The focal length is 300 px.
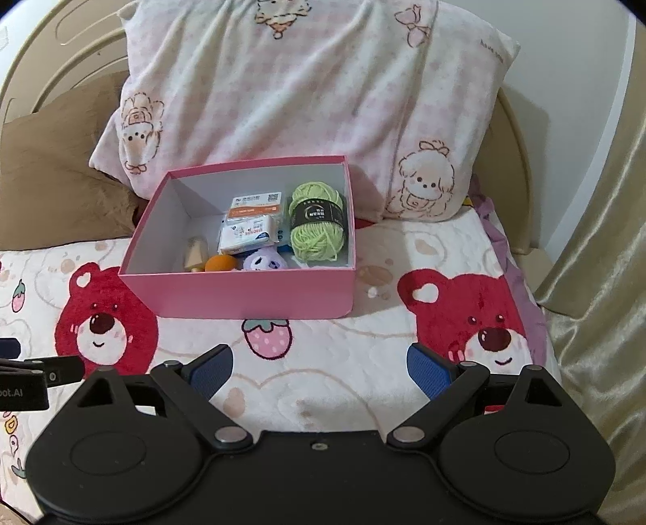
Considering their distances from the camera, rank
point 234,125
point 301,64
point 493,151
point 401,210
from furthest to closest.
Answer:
point 493,151 > point 401,210 > point 234,125 > point 301,64

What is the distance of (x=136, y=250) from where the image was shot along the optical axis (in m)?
0.346

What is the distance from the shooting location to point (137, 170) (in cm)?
41.6

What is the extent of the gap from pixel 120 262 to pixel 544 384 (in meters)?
0.563

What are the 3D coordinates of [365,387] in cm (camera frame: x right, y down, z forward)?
(5.4, 12.5, 33.0)

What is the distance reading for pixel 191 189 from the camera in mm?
449

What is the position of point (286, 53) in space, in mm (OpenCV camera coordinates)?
(-46, -322, 340)

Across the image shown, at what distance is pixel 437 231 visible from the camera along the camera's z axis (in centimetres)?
46.3

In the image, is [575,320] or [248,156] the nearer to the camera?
[248,156]

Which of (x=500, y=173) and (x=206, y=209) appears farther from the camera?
(x=500, y=173)

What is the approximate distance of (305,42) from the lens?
1.078ft

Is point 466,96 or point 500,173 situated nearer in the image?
point 466,96

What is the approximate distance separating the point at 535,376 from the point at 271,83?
1.486 feet

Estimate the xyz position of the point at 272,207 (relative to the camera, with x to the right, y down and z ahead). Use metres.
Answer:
(-0.069, -0.106, 0.433)

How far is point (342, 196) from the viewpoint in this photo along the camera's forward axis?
0.457m

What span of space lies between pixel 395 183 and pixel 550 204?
613mm

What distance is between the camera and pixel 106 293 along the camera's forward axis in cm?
41.0

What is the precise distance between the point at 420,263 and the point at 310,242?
16.8 cm

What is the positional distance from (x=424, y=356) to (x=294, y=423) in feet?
0.796

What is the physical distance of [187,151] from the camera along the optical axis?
41.4 centimetres

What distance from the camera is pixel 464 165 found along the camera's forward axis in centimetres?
41.2

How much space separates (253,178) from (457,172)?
0.319 metres

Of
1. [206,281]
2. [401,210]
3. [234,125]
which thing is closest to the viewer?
[206,281]
